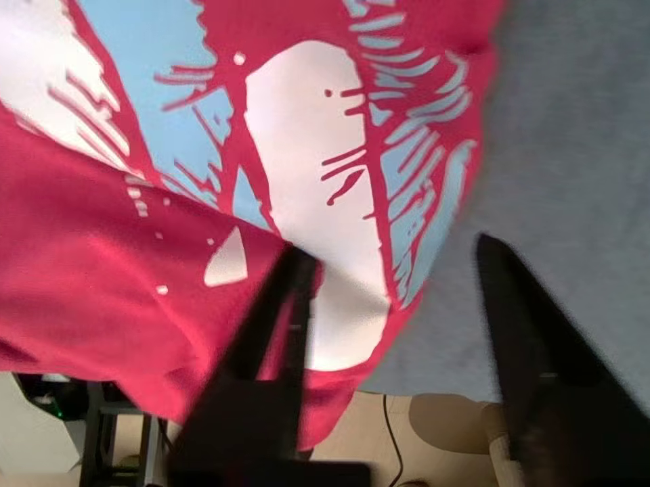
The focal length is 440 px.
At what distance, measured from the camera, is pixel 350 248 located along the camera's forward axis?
0.111 metres

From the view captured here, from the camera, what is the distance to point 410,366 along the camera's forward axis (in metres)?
0.206

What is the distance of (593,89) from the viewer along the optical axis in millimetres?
116

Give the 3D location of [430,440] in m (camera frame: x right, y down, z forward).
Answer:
(0.295, 0.551, 1.185)

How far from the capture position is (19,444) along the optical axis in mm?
816

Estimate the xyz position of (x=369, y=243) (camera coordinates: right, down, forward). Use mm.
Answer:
(11, 0, 111)

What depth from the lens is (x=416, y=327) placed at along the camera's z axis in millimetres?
187

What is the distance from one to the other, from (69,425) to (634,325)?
903 millimetres

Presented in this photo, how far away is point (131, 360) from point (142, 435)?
69.1 centimetres

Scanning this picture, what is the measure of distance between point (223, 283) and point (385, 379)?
12.5 centimetres

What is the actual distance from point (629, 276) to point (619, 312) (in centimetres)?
2.2

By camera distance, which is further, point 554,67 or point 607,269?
point 607,269

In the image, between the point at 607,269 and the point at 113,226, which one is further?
the point at 607,269

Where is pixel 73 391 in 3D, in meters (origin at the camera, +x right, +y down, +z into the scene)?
(-0.432, 0.256, 0.776)

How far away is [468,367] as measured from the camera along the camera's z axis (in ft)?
0.665

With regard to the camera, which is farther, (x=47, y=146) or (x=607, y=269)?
(x=607, y=269)

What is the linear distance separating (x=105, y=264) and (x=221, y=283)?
33mm

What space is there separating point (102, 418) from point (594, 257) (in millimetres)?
823

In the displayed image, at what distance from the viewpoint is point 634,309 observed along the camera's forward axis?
174 mm

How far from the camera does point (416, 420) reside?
1.152m

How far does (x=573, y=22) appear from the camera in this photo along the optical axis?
105 mm
